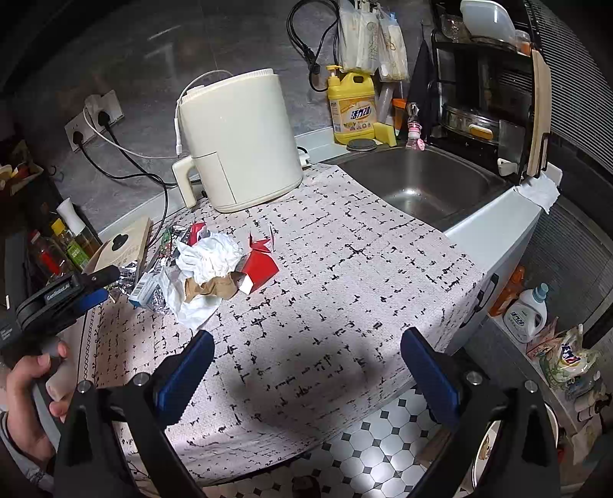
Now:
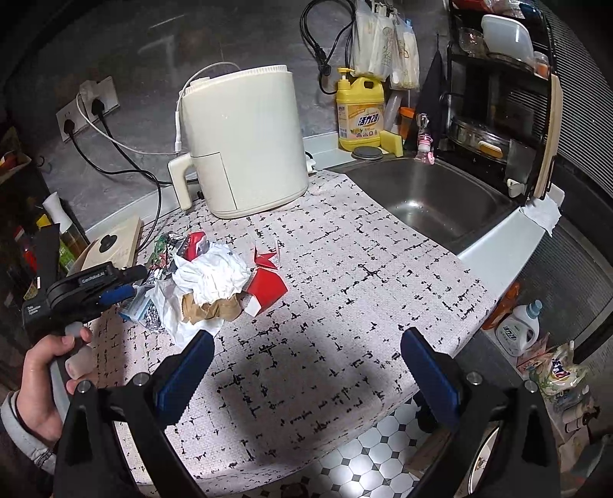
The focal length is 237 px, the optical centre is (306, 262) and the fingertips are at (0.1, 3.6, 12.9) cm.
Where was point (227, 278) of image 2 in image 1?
[222, 259]
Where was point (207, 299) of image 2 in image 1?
[205, 279]
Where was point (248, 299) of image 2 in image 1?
[242, 279]
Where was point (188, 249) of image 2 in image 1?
[190, 237]
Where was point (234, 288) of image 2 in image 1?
[229, 267]
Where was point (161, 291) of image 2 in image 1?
[167, 275]
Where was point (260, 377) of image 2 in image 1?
[250, 346]
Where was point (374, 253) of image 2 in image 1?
[361, 233]
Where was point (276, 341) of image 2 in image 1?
[267, 314]
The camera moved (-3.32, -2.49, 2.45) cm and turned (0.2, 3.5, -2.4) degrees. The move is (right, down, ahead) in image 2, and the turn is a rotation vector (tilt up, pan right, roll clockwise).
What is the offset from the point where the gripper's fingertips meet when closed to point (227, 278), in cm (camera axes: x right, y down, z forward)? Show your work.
Match in image 1: (222, 259)
Lens distortion: too large to triangulate
Depth by eye ≈ 24.0 cm
Right of the camera ≈ -8.4 cm
Down from the camera ≈ 1.7 cm
From the fingertips = (right, down, depth) - fingertips = (-8.4, 1.7, 24.0) - (0.1, 3.6, 12.9) = (-8.5, -1.9, 11.1) cm
Is that point where the fingertips would close? no
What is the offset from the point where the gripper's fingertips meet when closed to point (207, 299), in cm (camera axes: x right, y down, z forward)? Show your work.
Match in image 1: (205, 279)
Lens distortion: too large to triangulate
Depth by eye ≈ 23.8 cm
Right of the camera ≈ -10.8 cm
Down from the camera ≈ 4.0 cm
From the fingertips = (right, down, depth) - fingertips = (-10.8, 4.0, 23.8) - (0.1, 3.6, 12.9) = (-10.9, 0.4, 10.9) cm
Is that point where the fingertips would close? no
